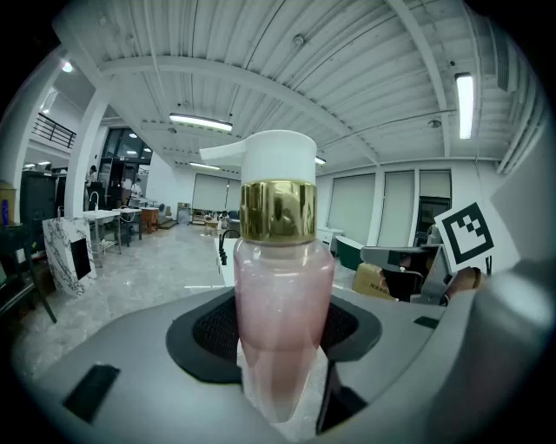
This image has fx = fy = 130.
Operator: distance camera pixel 185,153
Answer in a sentence.
Robot: In this image, the depth of pixel 185,153 is roughly 399 cm.
Operator: Camera-to-pixel 344,119 range? Answer in a sentence.
Robot: The z-distance from the camera to pixel 344,119 is 182 cm.
Operator: Of pixel 209,255 and pixel 159,276, which one is farther from the camera? Answer in a sentence.
Robot: Comparing pixel 209,255 and pixel 159,276, the more distant object is pixel 209,255.
Operator: Give the depth of pixel 341,218 relative to the camera. Answer in a sentence.
Robot: From where the picture was taken, pixel 341,218 is about 396 cm away.
Operator: How far into the scene is pixel 204,277, counting from the camera? Answer in a sentence.
Robot: Relative to the camera, pixel 204,277 sits at a depth of 175 cm.
